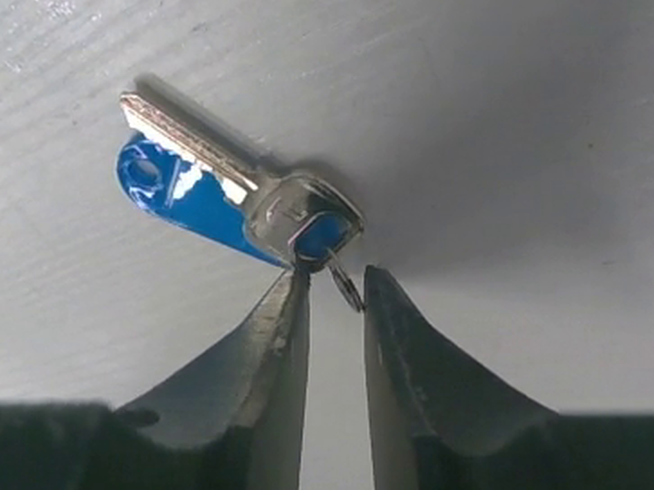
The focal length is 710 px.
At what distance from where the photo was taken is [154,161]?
14.1 centimetres

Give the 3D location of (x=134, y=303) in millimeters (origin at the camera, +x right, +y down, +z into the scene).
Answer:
(-50, 15, 185)

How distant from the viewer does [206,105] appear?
133mm

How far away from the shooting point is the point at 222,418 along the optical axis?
75 mm

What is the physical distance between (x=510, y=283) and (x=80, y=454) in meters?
0.126

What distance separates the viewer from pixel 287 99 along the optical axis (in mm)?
128

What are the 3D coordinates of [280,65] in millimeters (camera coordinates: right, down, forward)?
(-8, -32, 123)

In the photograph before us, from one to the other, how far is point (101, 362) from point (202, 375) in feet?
0.432

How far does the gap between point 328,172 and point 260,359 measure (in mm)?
52

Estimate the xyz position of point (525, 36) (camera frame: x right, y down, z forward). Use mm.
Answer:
(31, -33, 109)

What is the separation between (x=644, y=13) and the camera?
102 millimetres

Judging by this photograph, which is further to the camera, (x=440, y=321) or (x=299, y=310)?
(x=440, y=321)

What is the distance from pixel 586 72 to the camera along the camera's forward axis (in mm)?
110

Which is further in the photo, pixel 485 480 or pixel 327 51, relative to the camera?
pixel 327 51

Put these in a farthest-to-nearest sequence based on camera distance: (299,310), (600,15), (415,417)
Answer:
1. (299,310)
2. (600,15)
3. (415,417)

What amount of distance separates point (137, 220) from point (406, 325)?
0.254 feet

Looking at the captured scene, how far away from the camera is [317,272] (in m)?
0.158

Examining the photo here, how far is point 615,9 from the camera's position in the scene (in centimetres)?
10.2

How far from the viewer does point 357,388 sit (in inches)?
7.44

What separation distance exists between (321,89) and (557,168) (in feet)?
0.146

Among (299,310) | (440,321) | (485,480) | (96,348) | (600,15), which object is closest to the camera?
(485,480)

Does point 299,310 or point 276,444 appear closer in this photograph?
point 276,444
